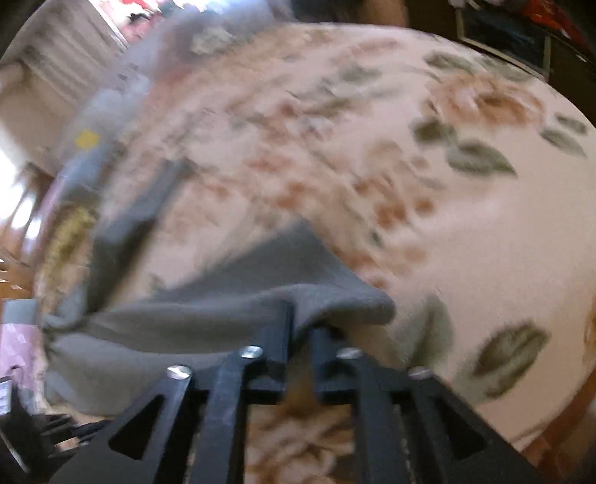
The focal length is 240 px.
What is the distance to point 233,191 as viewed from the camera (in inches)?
9.93

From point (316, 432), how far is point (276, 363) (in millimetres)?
75

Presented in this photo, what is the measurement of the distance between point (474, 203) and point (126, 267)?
1.300 feet

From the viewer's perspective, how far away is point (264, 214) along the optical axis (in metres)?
0.209

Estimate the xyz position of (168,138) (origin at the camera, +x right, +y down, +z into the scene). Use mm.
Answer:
(-341, -276, 512)

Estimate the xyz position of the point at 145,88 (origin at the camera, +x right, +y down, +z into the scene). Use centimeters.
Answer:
(-96.9, -99.0, 102.5)

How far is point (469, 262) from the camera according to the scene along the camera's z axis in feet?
0.375

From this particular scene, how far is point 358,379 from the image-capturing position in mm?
66

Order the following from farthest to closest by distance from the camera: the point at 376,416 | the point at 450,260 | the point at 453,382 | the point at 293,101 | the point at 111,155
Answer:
1. the point at 111,155
2. the point at 293,101
3. the point at 450,260
4. the point at 453,382
5. the point at 376,416

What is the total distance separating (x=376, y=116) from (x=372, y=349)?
21.9 centimetres

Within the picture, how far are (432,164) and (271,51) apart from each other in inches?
30.79

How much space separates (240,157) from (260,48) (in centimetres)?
83.6

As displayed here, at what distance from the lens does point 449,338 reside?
0.332 ft

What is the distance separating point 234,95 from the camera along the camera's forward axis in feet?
1.537

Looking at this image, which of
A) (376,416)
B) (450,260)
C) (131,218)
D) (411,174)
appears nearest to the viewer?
(376,416)

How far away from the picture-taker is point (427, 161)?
161 mm

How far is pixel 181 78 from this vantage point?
1097 mm

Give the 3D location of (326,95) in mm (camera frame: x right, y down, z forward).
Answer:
(40, -209, 289)

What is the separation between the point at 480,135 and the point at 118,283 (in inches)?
18.34

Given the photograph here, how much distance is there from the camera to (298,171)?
21.9 cm

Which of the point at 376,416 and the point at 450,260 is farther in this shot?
the point at 450,260

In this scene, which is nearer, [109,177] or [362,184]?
[362,184]

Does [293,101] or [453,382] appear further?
[293,101]
